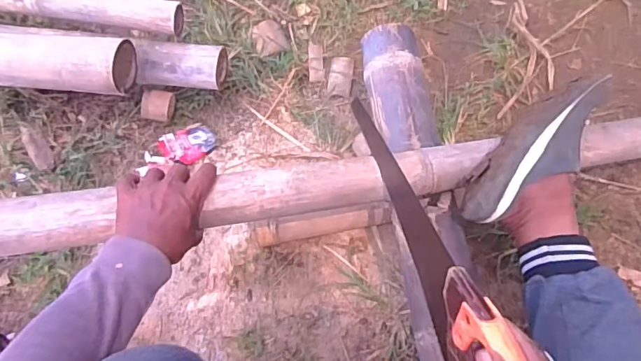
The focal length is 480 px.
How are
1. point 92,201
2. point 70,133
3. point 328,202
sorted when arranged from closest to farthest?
point 92,201, point 328,202, point 70,133

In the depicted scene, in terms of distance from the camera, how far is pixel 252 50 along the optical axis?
41.37 inches

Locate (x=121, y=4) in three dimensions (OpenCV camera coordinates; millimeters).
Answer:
(-356, -315, 865)

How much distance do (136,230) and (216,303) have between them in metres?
0.28

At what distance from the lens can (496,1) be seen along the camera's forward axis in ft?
3.69

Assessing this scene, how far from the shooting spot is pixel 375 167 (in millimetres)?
637

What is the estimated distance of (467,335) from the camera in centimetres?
45.0

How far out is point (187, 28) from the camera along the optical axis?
1.09 metres

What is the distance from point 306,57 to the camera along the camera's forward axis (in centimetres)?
104.8

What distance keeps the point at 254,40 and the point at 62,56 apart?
1.400 ft

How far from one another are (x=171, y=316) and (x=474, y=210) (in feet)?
1.56

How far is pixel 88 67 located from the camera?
0.74 m

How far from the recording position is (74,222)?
54.4 centimetres

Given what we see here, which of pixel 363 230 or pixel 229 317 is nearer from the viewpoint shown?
pixel 229 317

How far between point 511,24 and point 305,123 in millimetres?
499

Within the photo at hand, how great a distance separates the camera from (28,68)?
75.5 cm

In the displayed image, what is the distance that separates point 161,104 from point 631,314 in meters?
0.81

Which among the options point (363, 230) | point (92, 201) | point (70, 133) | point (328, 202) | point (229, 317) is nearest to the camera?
point (92, 201)

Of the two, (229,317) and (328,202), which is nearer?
(328,202)

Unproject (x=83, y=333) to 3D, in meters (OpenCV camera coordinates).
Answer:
(-0.194, 0.125, 0.397)

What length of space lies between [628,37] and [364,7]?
565 mm

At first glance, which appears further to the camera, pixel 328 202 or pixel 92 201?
pixel 328 202

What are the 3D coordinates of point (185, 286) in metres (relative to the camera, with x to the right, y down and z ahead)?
(-0.214, 0.168, 0.765)
